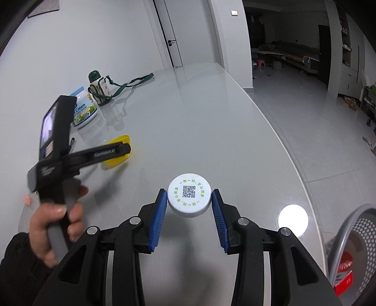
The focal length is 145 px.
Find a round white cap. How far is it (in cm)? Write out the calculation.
Location: (189, 197)
Edges: (167, 193), (211, 197)
Apparent size = √((211 − 167)² + (197 − 193)²) = 44 px
Actual size ≈ 3.6 cm
Depth = focal length × actual size / apparent size = 145 × 3.6 / 44 = 11.9 cm
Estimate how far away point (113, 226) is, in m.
0.177
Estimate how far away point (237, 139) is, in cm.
24.4
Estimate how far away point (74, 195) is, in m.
0.141
